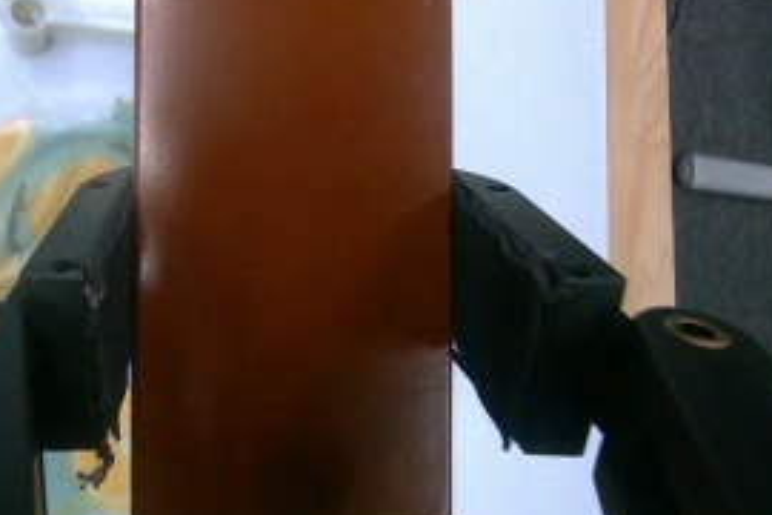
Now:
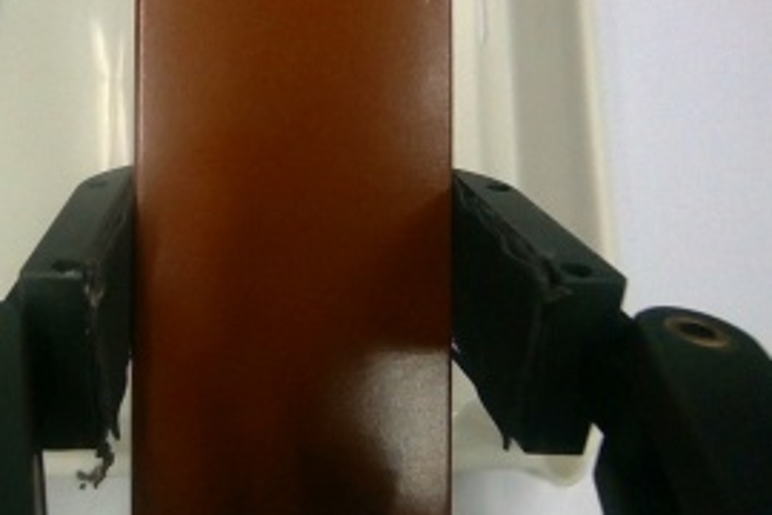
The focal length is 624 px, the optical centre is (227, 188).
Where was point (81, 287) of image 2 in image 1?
on the gripper
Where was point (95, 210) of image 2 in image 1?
on the gripper
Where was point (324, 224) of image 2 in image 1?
moved
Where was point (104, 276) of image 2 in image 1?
on the gripper
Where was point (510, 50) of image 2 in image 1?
out of view
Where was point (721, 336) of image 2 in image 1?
on the gripper
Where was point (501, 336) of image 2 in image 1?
on the gripper
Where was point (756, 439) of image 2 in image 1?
on the gripper
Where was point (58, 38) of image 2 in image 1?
out of view
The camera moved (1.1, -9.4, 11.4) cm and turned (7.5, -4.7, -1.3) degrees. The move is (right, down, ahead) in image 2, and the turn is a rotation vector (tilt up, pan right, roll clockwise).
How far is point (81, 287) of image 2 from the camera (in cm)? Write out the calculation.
Match in image 1: it moves with the camera, so can't triangulate
Depth by eye: about 6.6 cm
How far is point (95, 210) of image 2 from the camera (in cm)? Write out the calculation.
Match in image 1: it moves with the camera, so can't triangulate
Depth by eye: about 8.3 cm
